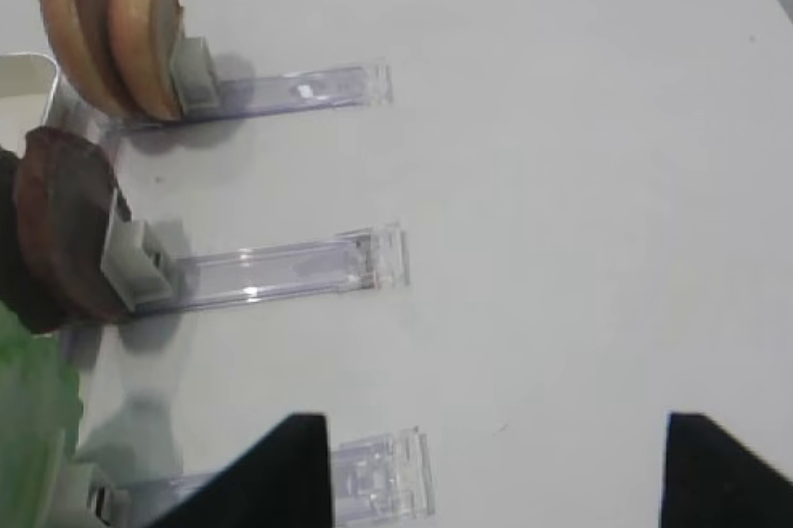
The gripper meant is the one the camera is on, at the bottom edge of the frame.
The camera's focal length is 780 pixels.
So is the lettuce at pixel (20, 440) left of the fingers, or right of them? left
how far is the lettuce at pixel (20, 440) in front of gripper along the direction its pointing 0.125 m
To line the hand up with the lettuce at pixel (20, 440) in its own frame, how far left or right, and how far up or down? 0.155 m left, then 0.062 m down
